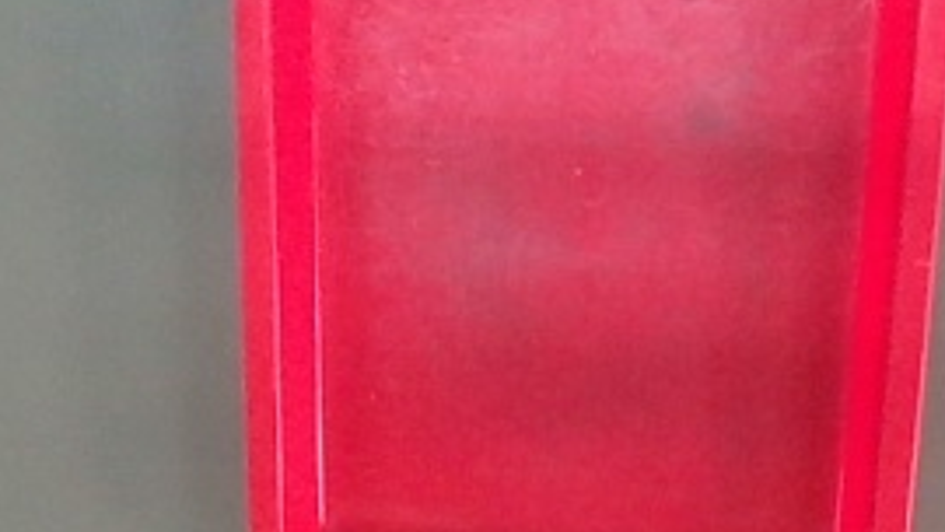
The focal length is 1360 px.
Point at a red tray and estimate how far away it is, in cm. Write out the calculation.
Pixel: (596, 92)
Edges: (243, 234), (932, 254)
Size in the image = √((932 - 243)² + (254 - 234)²) = 689 px
Actual size ≈ 26.3 cm
Depth = focal length · actual size / size in the image = 1360 · 26.3 / 689 = 51.9 cm
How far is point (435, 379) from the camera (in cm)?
55.7
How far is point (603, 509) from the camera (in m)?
0.569
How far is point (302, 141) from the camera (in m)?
0.529
